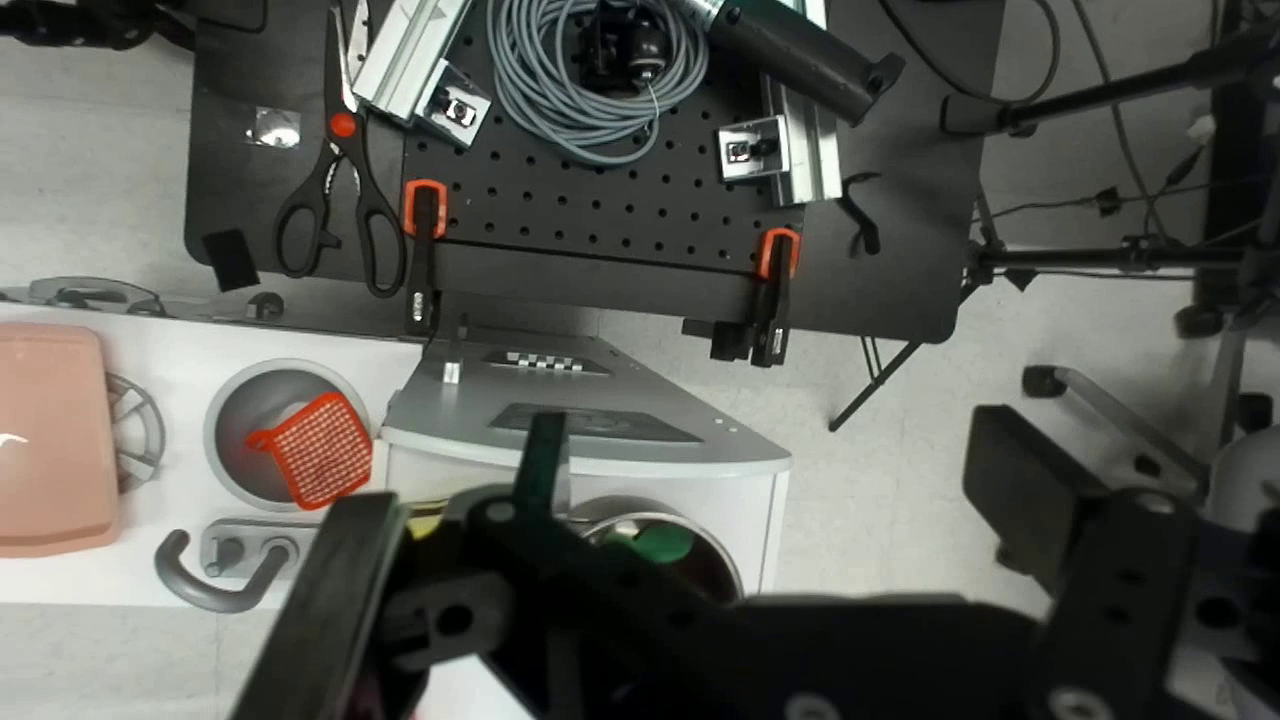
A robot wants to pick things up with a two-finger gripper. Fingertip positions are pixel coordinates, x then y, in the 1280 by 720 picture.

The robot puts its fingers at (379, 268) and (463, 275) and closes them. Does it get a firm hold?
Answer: Yes

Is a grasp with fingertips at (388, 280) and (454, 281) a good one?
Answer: Yes

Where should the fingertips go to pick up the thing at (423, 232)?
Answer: [[396, 256], [447, 258]]

